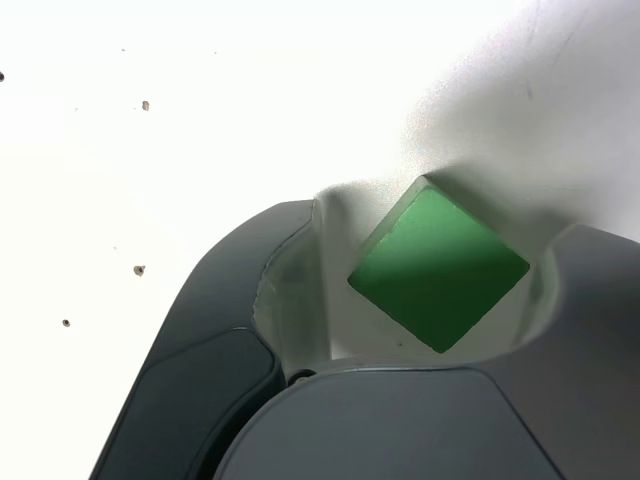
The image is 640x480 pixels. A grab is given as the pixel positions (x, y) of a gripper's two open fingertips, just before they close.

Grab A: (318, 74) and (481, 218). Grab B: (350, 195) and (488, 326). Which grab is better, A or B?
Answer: B

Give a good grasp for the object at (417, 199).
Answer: [[378, 326], [470, 156]]

